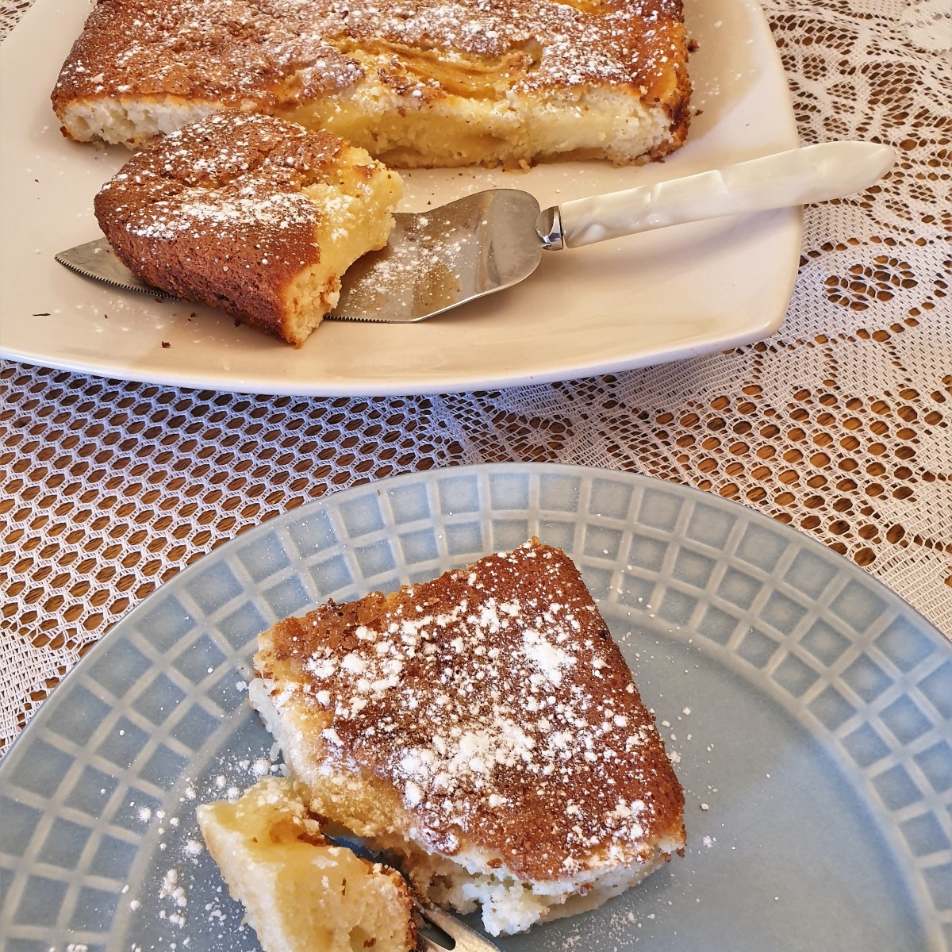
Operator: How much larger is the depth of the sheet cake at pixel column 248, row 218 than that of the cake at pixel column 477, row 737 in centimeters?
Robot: 9.2 centimetres.
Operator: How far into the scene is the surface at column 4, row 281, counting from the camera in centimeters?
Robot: 41.9 centimetres.
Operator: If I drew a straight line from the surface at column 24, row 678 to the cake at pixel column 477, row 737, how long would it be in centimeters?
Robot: 12.0 centimetres.
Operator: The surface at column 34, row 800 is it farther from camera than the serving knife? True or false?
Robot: False.
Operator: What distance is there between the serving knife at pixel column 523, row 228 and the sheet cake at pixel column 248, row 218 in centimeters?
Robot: 8.0 centimetres.
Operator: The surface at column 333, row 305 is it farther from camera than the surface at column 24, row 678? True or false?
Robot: True.
